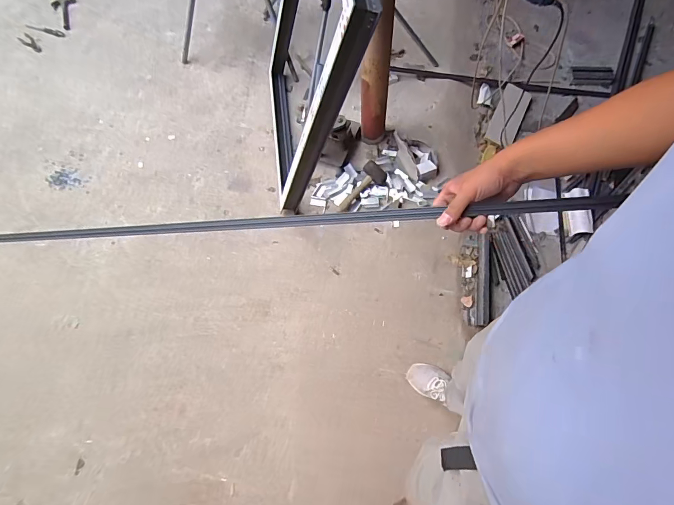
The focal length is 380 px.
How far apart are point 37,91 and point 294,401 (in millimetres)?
1936

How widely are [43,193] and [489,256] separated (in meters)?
1.936

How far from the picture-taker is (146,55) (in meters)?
1.976

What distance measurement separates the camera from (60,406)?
1.493 meters

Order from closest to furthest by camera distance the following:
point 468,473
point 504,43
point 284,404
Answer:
point 468,473 → point 284,404 → point 504,43

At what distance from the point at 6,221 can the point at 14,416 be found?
0.806 meters

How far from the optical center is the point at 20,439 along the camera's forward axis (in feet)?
4.752

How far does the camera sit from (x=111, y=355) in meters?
1.528

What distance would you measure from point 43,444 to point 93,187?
1.033 m

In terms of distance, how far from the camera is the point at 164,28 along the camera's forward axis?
2.005 m

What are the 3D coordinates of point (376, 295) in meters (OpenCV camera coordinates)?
(0.162, 0.173, 1.514)

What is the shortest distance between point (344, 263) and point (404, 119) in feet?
2.536

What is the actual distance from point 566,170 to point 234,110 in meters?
1.671

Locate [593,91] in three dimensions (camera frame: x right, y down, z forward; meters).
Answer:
(1.293, -0.809, 1.818)

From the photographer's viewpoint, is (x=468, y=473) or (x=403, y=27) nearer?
(x=468, y=473)

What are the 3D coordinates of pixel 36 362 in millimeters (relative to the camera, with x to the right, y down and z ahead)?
(-1141, 420, 1530)

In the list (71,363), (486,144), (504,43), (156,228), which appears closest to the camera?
(156,228)

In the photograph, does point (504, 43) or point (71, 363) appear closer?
point (71, 363)

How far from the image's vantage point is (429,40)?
6.587 feet

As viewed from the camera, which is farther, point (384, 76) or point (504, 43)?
point (504, 43)

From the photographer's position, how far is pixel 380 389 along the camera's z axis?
1385 millimetres

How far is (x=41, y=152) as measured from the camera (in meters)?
1.833

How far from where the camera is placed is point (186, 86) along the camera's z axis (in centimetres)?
189.5
